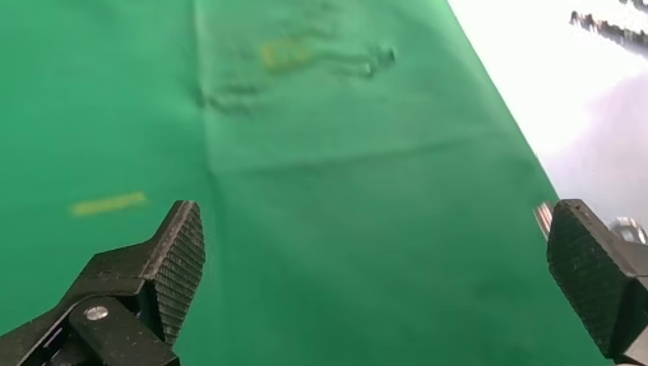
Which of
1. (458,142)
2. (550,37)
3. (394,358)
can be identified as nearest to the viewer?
(394,358)

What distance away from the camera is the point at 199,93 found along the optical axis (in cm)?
48.9

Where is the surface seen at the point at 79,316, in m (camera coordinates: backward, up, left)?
(-0.101, -0.024, 0.044)

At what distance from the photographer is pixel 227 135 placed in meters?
0.456

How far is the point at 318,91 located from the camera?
1.603 feet

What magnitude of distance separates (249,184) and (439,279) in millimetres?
158

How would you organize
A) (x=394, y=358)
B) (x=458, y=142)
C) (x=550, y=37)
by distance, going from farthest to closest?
(x=550, y=37), (x=458, y=142), (x=394, y=358)

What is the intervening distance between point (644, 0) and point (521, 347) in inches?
24.59

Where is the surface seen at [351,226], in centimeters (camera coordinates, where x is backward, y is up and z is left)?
(-39.8, -3.1, -2.0)

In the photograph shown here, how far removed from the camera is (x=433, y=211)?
0.405 meters

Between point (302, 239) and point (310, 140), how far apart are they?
0.094 metres

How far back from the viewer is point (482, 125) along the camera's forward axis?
0.457 meters

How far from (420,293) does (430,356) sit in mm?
42

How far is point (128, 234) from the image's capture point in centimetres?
39.9

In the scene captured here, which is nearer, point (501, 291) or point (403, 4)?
point (501, 291)

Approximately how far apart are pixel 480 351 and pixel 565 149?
12.08 inches

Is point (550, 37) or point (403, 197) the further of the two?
point (550, 37)

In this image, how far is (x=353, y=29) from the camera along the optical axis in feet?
1.781

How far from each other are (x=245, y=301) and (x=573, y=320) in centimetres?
21.0

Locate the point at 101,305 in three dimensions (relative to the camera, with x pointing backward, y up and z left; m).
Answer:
(-0.104, -0.023, 0.041)

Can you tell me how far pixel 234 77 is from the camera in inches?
19.74

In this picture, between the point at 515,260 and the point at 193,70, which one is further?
the point at 193,70

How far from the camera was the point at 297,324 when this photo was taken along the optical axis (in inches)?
13.89
